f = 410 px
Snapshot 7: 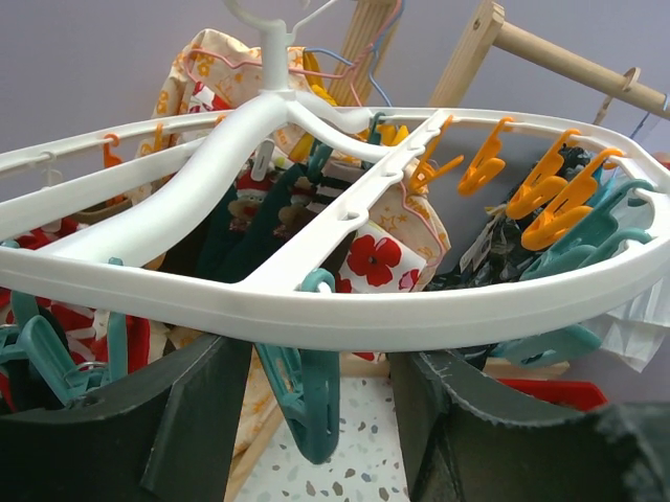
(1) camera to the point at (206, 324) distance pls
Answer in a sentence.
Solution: From where the picture was taken, the point at (206, 324) is about 11.9 cm away.
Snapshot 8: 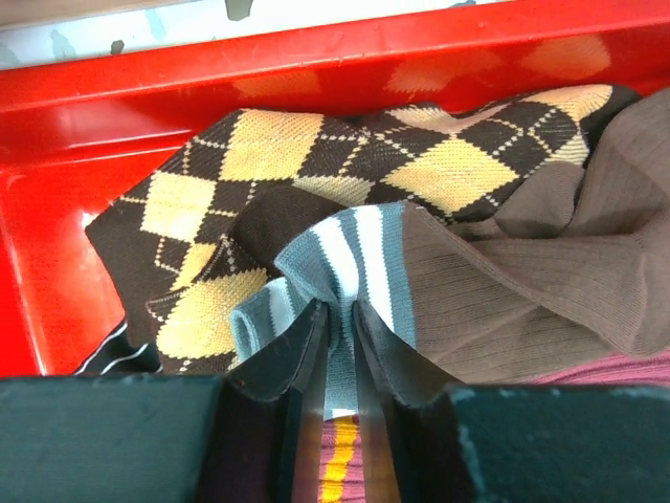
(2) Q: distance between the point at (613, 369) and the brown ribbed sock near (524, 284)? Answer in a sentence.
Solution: Taking depth into account, the point at (613, 369) and the brown ribbed sock near (524, 284) are 7.8 cm apart.
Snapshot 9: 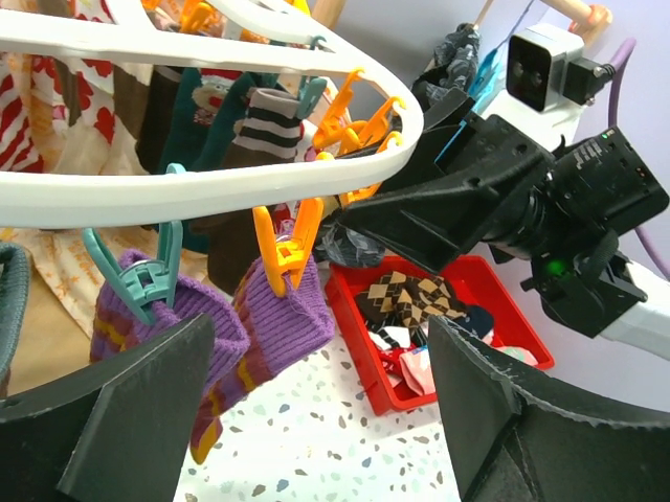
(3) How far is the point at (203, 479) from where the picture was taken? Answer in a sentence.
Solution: The camera depth at the point at (203, 479) is 49.5 cm.
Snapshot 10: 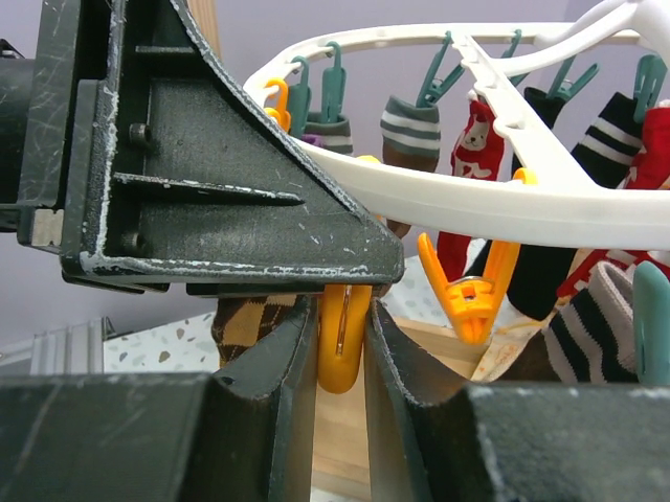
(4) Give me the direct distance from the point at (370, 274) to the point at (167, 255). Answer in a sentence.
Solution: Going straight from the point at (370, 274) to the point at (167, 255) covers 5.5 cm.
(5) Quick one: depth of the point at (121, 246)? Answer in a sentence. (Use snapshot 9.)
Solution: From the look of it, the point at (121, 246) is 62.1 cm from the camera.
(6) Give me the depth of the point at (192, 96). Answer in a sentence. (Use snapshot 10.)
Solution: Measured from the camera, the point at (192, 96) is 11.9 cm away.
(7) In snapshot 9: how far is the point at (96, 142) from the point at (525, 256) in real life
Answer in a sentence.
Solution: The vector from the point at (525, 256) to the point at (96, 142) has a length of 52.3 cm.
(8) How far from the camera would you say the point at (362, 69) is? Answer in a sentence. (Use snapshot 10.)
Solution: From where the picture was taken, the point at (362, 69) is about 56.8 cm away.
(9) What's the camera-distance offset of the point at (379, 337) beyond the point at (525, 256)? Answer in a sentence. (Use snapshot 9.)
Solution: Seen from the camera, the point at (379, 337) lies further off than the point at (525, 256) by about 37.8 cm.
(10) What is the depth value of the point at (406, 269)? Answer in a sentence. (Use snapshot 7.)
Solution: Measured from the camera, the point at (406, 269) is 46.4 cm away.
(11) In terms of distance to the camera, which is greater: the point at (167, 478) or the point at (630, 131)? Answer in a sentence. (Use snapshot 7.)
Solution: When the point at (167, 478) and the point at (630, 131) are compared by camera distance, the farther is the point at (630, 131).
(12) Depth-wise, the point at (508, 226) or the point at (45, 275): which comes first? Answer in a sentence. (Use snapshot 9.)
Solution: Of the point at (508, 226) and the point at (45, 275), the one in front from the camera's view is the point at (508, 226).
